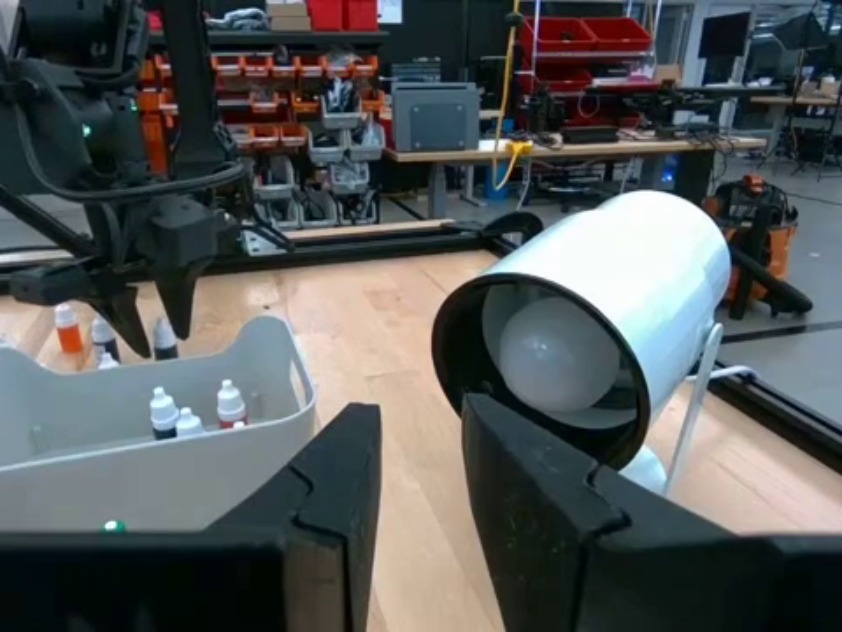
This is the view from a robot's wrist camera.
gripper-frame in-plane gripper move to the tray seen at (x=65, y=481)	left: 15 cm, then down: 10 cm
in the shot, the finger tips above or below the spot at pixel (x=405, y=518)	above
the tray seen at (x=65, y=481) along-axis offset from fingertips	11 cm
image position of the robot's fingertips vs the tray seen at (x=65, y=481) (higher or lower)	higher
